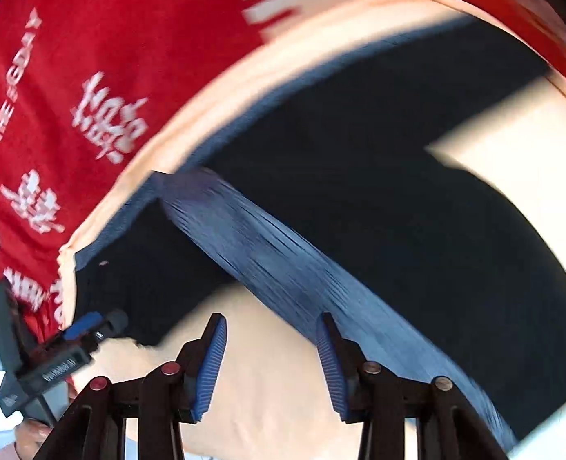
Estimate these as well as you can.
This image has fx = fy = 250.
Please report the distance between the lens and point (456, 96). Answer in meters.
It's roughly 0.150 meters from the lens.
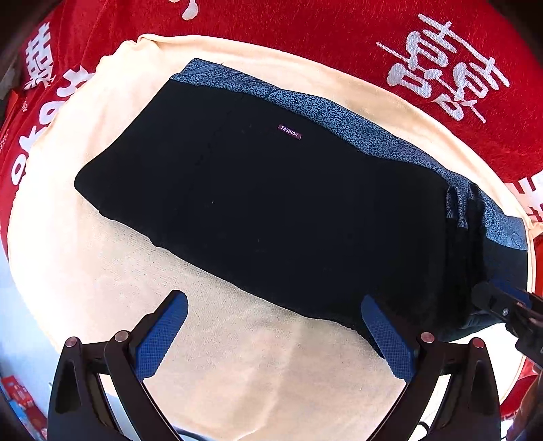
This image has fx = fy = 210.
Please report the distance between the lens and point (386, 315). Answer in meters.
It's roughly 0.069 meters from the lens.
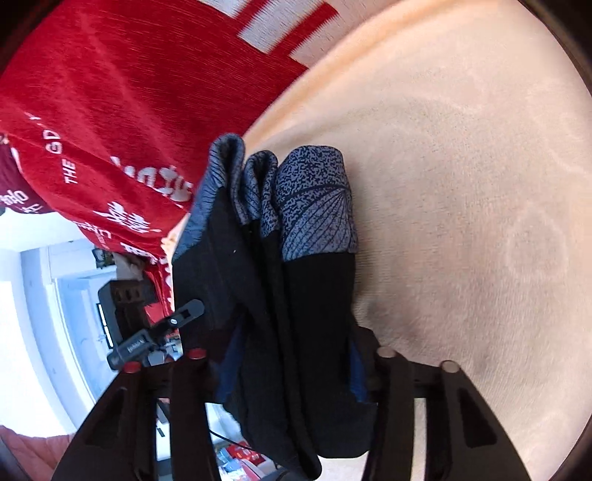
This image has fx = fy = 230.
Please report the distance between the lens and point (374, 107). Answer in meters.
It's roughly 0.108 meters from the lens.
